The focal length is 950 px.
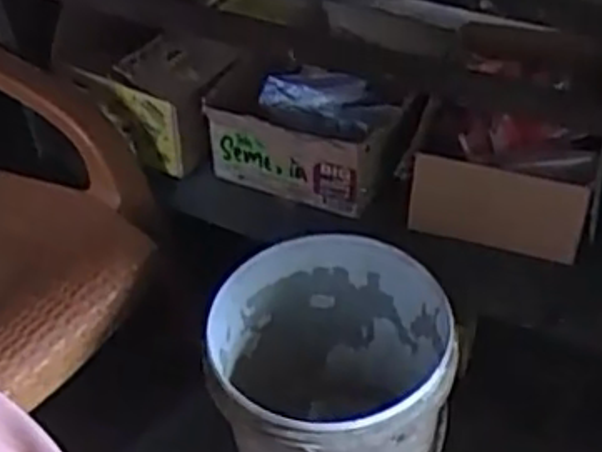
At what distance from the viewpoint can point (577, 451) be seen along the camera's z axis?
1377 millimetres

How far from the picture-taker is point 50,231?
4.597 ft

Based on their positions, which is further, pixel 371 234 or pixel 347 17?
pixel 347 17

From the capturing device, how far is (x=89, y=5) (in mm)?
1322

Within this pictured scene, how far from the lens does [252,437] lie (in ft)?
3.729

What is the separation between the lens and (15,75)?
4.521 ft

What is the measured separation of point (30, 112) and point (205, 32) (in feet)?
1.107

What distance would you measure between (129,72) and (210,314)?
393mm

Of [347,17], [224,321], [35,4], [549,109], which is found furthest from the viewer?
[347,17]

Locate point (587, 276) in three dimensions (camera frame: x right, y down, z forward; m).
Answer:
(0.390, 0.068, 1.285)

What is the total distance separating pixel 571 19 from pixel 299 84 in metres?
0.488

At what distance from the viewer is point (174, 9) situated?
4.123ft

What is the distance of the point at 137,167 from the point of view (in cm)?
140.2

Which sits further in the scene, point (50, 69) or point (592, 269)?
point (50, 69)

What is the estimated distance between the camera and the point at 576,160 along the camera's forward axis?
127.9 cm

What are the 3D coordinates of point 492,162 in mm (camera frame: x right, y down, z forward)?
(266, -88, 1319)

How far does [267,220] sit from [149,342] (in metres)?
0.259

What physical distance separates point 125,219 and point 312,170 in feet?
0.942

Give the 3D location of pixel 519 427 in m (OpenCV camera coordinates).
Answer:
(0.322, 0.297, 1.389)

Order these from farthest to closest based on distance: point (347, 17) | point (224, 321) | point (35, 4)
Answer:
point (347, 17)
point (35, 4)
point (224, 321)

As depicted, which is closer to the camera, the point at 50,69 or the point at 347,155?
the point at 347,155

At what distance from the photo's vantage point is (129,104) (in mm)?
1394

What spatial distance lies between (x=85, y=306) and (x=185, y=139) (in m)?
0.288
